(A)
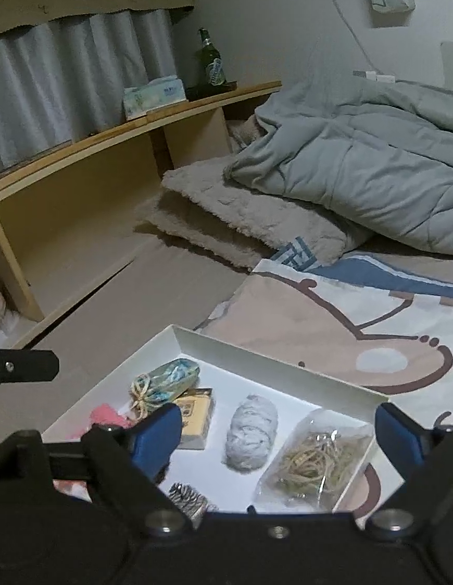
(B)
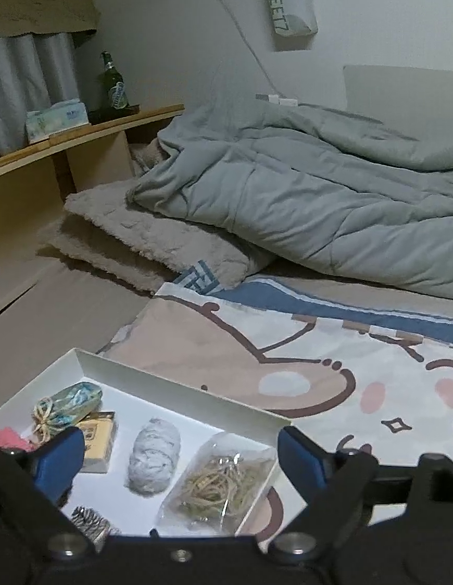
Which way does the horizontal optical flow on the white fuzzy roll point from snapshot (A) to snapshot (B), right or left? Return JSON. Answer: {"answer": "left"}
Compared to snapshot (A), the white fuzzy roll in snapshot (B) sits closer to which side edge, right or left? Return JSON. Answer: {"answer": "left"}
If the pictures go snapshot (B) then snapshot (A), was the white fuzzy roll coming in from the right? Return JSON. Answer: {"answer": "no"}
